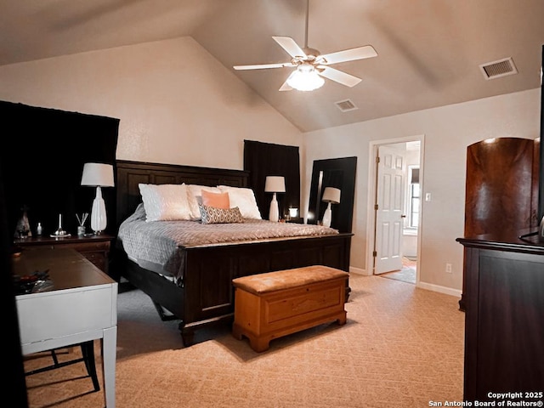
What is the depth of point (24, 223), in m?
3.355
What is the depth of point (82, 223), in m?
3.743
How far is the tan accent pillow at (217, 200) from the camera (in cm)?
405.5
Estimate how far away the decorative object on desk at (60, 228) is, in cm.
354.7
